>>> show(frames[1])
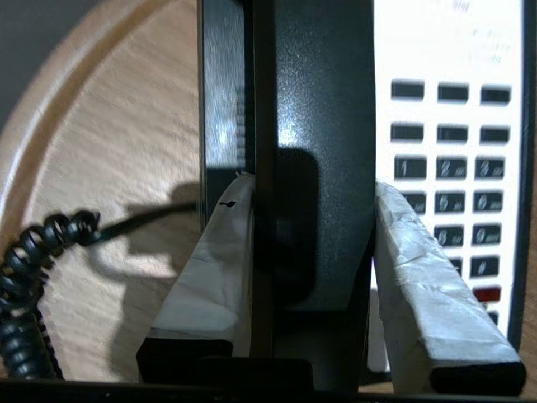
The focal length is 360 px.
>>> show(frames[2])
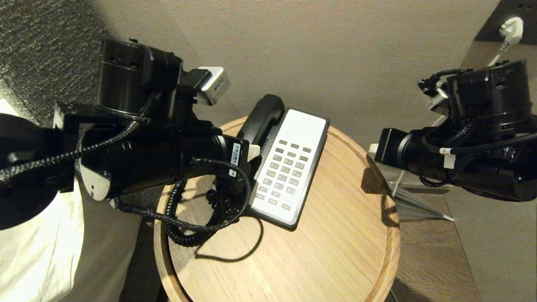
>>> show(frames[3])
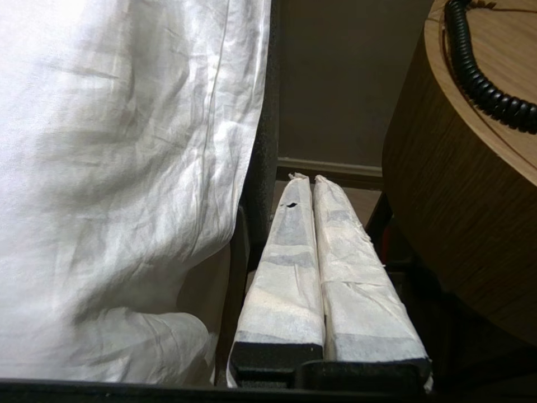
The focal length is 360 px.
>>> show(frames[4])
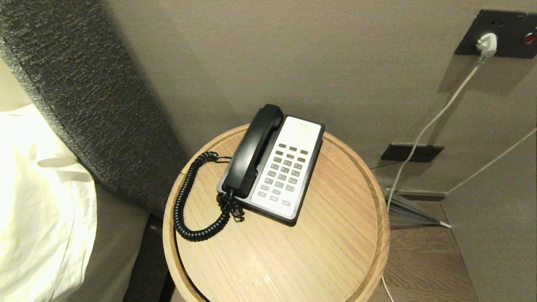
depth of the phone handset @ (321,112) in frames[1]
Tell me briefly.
Roughly 9 centimetres.
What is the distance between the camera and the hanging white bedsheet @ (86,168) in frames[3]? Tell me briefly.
18 centimetres from the camera.
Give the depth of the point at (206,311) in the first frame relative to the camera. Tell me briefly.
6 centimetres.
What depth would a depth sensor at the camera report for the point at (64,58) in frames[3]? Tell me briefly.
Approximately 19 centimetres.
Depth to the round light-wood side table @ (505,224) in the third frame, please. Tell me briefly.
About 26 centimetres from the camera.
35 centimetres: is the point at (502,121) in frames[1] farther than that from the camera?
No.
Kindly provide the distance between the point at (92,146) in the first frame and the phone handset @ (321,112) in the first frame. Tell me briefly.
About 13 centimetres.
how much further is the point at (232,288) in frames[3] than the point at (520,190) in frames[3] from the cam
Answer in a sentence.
The point at (232,288) in frames[3] is 29 centimetres farther back.
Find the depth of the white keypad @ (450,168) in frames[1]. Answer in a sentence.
I'd estimate 17 centimetres.
